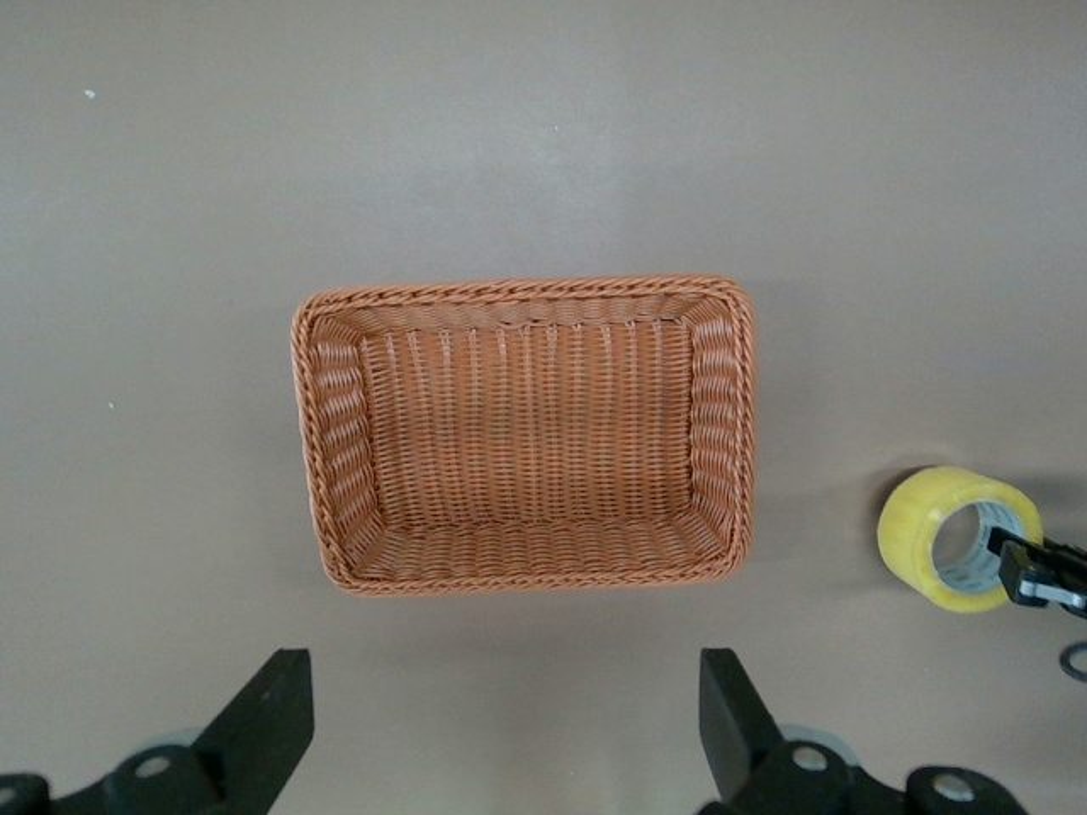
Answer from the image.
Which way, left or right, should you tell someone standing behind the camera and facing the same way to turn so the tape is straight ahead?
right
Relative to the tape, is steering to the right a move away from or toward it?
toward
